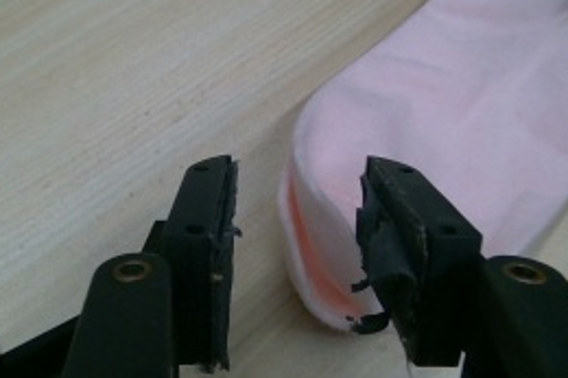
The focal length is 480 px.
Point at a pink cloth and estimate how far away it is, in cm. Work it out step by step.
Location: (507, 81)
Opposite edges: (394, 32), (561, 208)
Size in pixels = √((561 − 394)² + (208 − 32)²) = 243 px
Actual size ≈ 8.0 cm
Depth = focal length × actual size ÷ size in pixels = 480 × 8.0 ÷ 243 = 15.8 cm
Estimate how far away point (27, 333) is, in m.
0.127
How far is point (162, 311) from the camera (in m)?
0.062
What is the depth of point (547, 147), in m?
0.157
